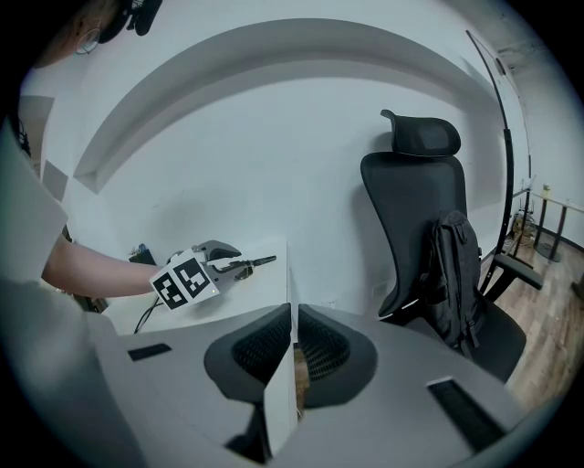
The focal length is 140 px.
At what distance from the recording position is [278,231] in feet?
1.759

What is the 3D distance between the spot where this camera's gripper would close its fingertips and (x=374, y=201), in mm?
390

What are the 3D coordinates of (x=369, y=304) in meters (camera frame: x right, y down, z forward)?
(0.465, 0.425, 0.721)

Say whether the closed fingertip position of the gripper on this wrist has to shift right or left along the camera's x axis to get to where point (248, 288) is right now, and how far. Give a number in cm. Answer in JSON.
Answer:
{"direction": "left", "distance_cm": 10.1}

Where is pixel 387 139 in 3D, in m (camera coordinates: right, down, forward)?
(0.384, -0.384, 0.427)

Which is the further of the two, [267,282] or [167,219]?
[167,219]

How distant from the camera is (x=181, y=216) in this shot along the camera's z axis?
0.486 m

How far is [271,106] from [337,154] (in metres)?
0.290

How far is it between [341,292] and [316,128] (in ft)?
2.420

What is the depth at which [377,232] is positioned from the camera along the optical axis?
0.565 m

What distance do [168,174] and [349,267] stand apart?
0.890 metres

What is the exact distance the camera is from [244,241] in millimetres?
541

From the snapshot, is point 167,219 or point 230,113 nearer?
point 230,113

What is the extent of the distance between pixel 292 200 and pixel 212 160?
0.333 meters

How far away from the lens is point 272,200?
1.617 feet

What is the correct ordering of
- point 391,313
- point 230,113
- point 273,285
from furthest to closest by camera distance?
point 391,313
point 230,113
point 273,285

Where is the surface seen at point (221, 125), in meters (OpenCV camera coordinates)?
(-0.252, -0.387, 0.384)

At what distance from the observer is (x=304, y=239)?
554 mm

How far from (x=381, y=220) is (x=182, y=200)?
72.7 cm

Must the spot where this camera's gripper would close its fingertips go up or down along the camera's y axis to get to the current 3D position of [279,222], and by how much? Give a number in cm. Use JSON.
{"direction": "up", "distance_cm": 9.9}

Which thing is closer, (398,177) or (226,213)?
(398,177)

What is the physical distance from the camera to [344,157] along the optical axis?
453mm

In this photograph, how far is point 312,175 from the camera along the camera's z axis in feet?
1.543

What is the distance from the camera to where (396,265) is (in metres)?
0.371

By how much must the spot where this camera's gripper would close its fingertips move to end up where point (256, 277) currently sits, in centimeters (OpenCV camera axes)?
(-8.9, 6.3, 25.4)

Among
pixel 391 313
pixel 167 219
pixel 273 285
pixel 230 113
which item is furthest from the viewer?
pixel 167 219

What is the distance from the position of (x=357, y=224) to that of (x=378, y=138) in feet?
1.186
